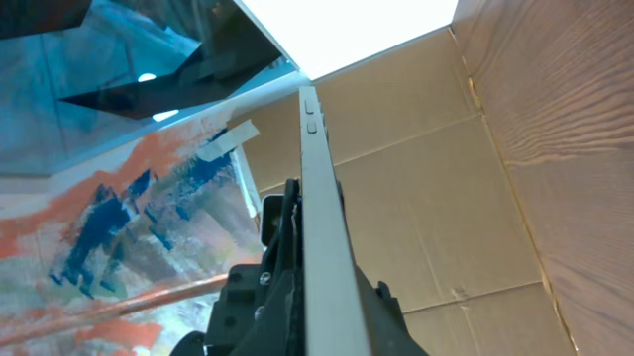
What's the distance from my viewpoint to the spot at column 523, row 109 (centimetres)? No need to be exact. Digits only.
52
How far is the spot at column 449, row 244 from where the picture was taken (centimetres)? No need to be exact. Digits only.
73
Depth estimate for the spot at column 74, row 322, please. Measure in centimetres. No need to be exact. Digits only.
104
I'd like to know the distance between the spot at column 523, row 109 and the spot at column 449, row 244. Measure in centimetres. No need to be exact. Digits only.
34
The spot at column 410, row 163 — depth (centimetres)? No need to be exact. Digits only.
76
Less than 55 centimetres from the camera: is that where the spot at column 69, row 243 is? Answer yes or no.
no
